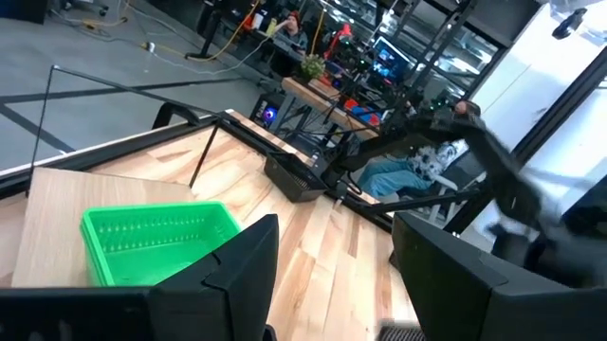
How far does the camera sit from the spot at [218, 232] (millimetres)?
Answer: Around 376 millimetres.
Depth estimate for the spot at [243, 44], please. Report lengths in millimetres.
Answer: Around 3841 millimetres.
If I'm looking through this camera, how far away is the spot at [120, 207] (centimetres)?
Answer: Around 30 centimetres.
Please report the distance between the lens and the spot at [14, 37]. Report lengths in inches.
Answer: Around 90 inches.
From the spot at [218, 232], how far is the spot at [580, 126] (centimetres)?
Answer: Around 433 centimetres.
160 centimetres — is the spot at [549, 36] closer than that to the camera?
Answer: Nope.
